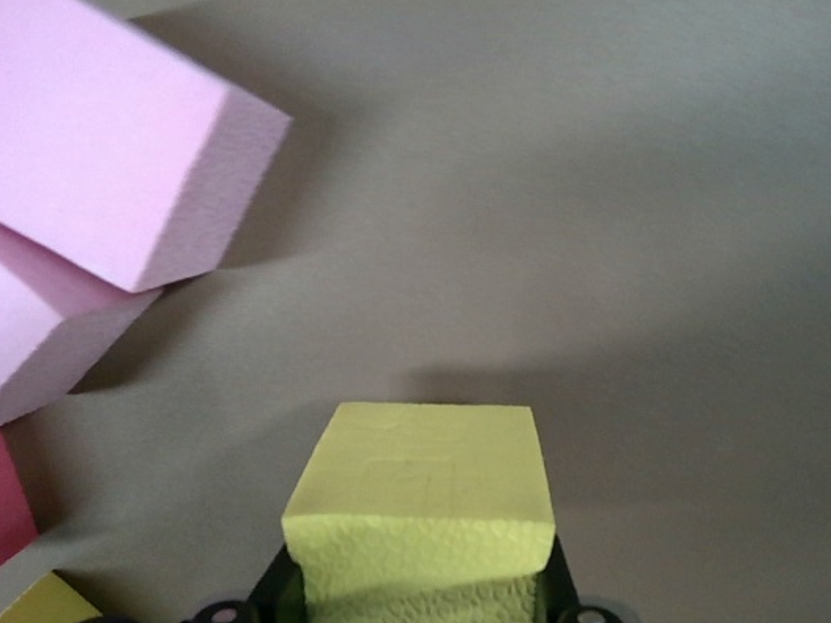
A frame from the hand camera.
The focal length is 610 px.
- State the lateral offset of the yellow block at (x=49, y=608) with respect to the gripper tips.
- 15.2 cm left
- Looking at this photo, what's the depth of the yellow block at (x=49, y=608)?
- 23.9 cm
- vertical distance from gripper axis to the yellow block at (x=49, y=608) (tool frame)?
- 4.6 cm down
